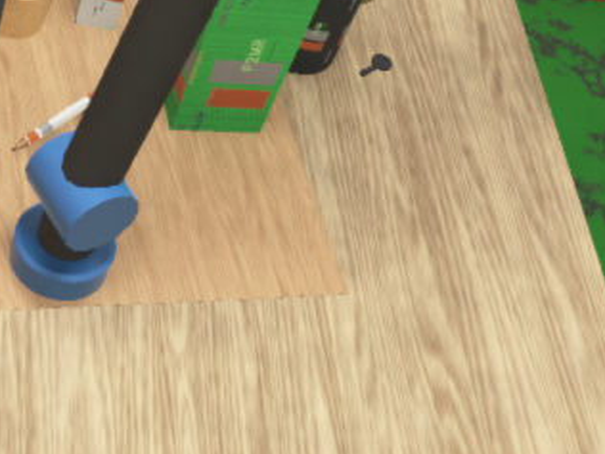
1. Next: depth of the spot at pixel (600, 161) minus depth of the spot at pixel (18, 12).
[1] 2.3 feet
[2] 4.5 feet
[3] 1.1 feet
[2]
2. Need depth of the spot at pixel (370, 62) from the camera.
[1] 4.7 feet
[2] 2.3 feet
[1]
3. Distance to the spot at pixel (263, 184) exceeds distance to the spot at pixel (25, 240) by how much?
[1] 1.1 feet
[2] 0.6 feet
[2]
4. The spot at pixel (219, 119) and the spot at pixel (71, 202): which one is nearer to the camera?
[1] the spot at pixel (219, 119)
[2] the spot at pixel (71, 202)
[2]
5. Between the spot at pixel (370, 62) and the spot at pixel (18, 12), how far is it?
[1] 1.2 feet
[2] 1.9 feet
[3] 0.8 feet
[1]
